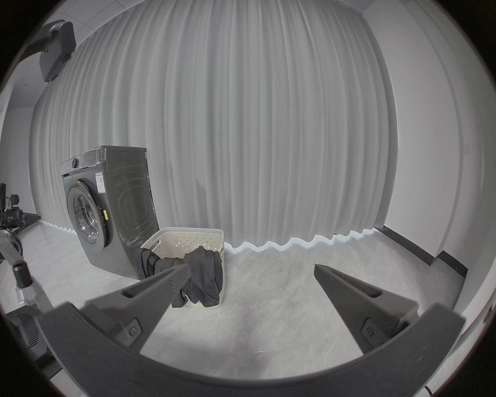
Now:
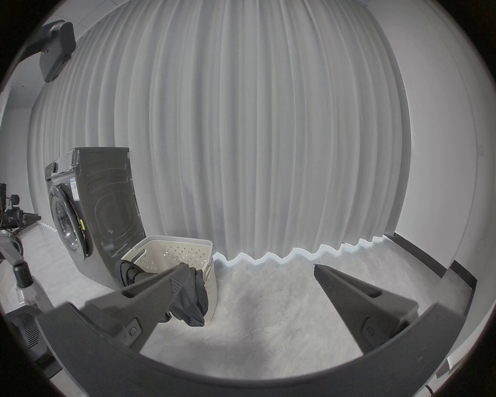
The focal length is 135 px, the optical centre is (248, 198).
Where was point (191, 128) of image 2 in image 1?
[205, 133]
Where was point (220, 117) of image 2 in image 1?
[230, 125]
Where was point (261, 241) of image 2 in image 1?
[263, 231]
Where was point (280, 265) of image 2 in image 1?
[280, 252]
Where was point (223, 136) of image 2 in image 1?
[232, 140]
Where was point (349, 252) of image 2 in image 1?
[341, 242]
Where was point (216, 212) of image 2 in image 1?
[225, 205]
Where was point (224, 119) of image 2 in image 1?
[233, 126]
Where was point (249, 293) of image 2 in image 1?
[254, 274]
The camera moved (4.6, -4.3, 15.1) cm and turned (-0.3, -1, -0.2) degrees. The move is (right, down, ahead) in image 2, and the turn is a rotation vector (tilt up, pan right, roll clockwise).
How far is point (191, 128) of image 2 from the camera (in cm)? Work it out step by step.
Match in image 1: (205, 133)
Lens distortion: too large to triangulate
Depth ≈ 65.6 cm
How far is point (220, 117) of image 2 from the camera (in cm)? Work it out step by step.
Match in image 1: (230, 125)
Lens distortion: too large to triangulate
Depth ≈ 64.6 cm
